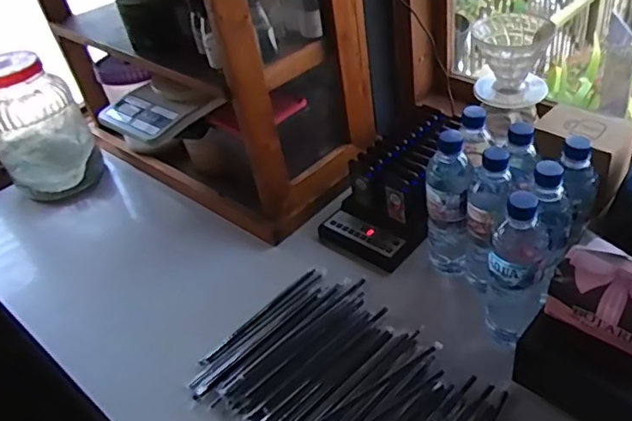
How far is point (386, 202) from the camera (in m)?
0.83
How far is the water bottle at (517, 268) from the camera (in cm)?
65.3
